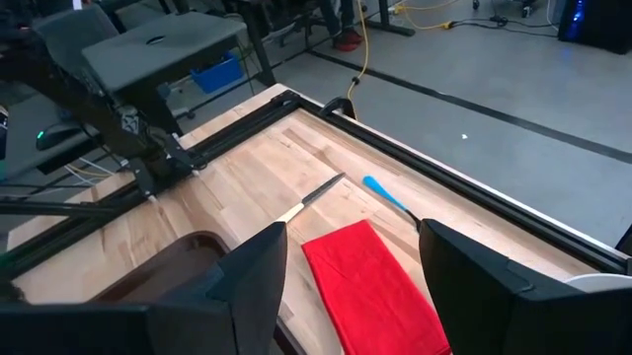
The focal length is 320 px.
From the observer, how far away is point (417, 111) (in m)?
2.143

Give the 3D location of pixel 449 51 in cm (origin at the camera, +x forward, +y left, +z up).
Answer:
(263.4, -104.5, 104.5)

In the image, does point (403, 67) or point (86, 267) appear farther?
point (403, 67)

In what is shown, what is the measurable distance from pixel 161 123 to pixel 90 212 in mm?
437

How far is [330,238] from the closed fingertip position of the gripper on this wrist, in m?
0.409

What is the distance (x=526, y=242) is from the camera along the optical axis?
0.438 meters

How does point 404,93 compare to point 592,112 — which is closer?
point 592,112

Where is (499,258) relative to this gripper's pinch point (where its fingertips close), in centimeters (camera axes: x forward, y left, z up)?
(-3.4, -3.1, 0.0)

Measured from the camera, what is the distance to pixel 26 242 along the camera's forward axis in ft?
2.213

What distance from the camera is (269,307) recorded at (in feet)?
0.270

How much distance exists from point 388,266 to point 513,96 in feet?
6.678

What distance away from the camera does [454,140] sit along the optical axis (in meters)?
1.854

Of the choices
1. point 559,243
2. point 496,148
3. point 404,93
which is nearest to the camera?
point 559,243

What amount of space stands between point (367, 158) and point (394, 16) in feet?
10.954

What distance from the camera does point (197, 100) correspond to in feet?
9.968

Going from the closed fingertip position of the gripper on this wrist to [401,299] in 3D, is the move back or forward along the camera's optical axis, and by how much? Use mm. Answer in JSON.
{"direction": "forward", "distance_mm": 304}

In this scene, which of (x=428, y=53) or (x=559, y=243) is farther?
(x=428, y=53)

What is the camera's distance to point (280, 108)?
837 mm

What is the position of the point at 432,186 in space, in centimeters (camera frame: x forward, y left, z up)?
(54.8, -18.6, -1.4)

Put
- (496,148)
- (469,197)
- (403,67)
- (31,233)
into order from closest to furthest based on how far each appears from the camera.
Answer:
(469,197)
(31,233)
(496,148)
(403,67)

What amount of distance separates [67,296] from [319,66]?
2.773 metres

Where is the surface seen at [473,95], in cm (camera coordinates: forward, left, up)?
(213.5, -100.4, 55.7)

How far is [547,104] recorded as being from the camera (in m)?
1.901

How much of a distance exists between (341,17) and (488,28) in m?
1.334

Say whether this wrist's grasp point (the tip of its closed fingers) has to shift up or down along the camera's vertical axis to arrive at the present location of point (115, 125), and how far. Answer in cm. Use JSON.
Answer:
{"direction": "up", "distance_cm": 11.5}

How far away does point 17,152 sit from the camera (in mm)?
898

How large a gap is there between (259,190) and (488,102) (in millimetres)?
1904
